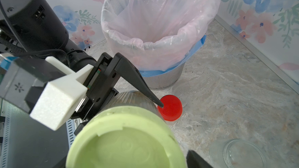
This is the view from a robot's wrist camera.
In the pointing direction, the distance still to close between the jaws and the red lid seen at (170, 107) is 21cm.
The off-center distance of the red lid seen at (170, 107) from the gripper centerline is 10cm to the right.
